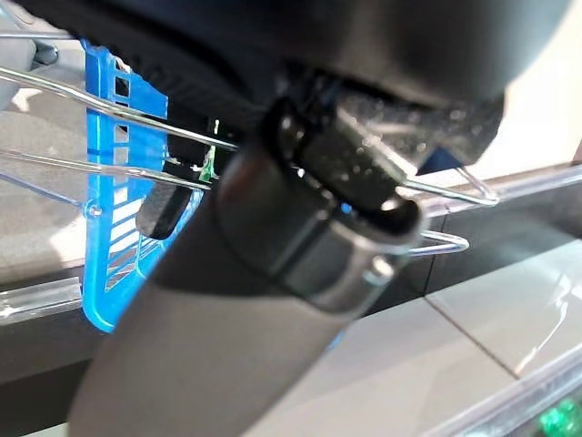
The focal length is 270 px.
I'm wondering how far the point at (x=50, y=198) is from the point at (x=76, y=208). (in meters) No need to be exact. 0.04 metres
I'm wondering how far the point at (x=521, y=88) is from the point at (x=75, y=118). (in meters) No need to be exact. 1.01 metres
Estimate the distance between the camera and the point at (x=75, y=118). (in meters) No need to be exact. 0.43 metres
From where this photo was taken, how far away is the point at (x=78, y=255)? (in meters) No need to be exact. 0.53 metres
